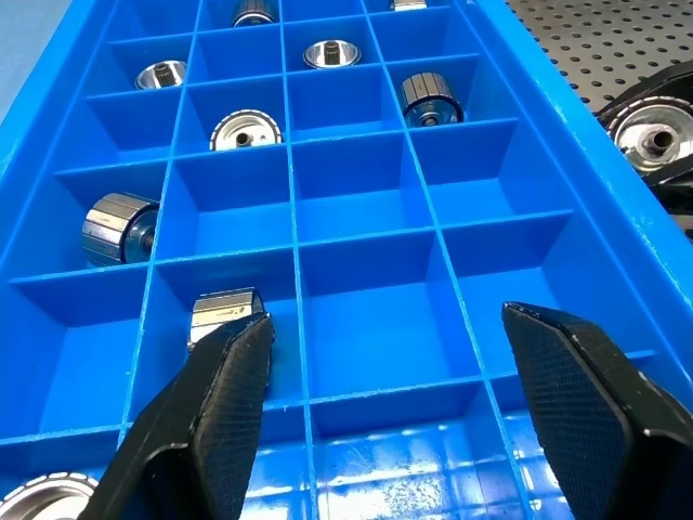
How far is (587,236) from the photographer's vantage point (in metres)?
0.14

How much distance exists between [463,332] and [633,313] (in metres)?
0.05

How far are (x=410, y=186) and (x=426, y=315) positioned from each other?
2.24 inches

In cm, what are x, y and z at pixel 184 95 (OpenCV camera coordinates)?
(-7.7, -8.0, 20.2)

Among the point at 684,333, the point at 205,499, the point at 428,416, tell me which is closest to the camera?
the point at 205,499

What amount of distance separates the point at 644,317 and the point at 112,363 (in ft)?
0.60

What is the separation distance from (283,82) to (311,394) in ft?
0.48

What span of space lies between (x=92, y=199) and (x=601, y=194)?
20.2cm

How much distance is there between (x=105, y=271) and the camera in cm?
14.9

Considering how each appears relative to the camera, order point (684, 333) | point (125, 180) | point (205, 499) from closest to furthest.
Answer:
point (205, 499) → point (684, 333) → point (125, 180)

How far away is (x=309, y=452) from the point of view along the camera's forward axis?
117mm

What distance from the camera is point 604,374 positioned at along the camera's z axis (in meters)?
0.07

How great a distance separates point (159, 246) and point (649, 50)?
39.7 cm

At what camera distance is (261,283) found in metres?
0.17

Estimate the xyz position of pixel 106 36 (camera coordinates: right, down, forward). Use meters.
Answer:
(-0.129, -0.123, 0.226)

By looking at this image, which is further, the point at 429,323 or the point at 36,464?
the point at 429,323

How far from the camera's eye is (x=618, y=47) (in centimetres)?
34.2

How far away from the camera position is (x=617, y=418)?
0.06 metres

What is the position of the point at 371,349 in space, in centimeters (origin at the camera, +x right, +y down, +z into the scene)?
(1.0, 3.3, 16.5)

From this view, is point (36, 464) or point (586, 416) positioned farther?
point (36, 464)

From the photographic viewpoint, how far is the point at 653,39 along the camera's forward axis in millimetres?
348

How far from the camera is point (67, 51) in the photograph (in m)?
0.20
